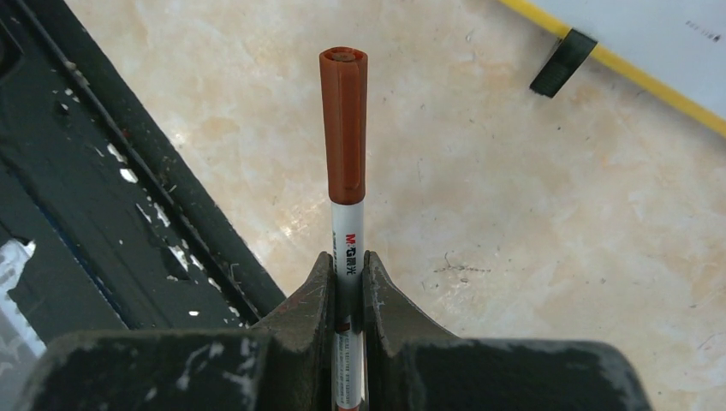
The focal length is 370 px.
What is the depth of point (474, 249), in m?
0.215
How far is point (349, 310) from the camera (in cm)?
11.6
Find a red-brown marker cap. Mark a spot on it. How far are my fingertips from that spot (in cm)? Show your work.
Where the fingertips would meet: at (353, 259), depth: about 14.9 cm
Red-brown marker cap: at (343, 60), depth: about 8.8 cm
Forward = object depth - fingertip depth = 8.8 - 14.9 = -6.1 cm
Right of the fingertips: about -0.1 cm
Down from the fingertips: about -5.6 cm
Straight-line distance = sqrt(forward^2 + right^2 + down^2) = sqrt((-6.1)^2 + (-0.1)^2 + (-5.6)^2) = 8.3 cm
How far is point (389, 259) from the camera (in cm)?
22.0
